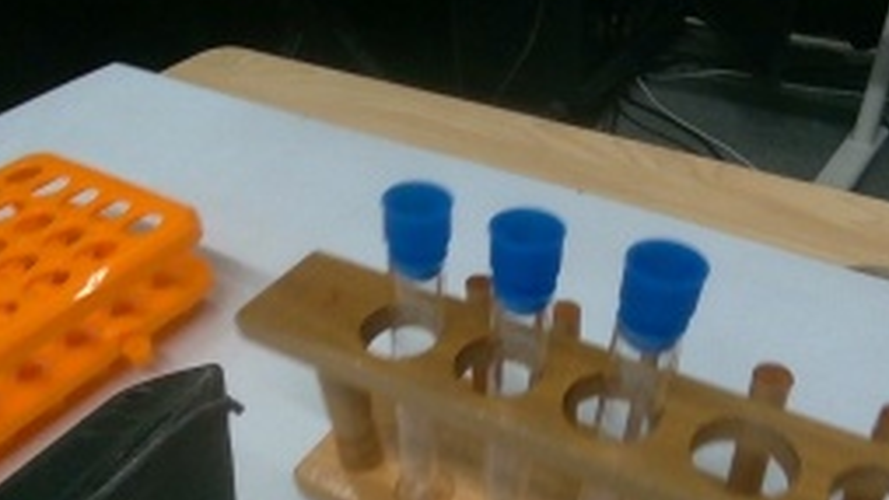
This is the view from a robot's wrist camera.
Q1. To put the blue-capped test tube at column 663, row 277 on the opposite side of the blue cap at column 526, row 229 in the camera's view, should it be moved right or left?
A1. left

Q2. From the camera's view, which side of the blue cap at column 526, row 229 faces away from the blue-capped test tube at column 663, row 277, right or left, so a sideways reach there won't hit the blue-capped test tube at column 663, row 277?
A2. left

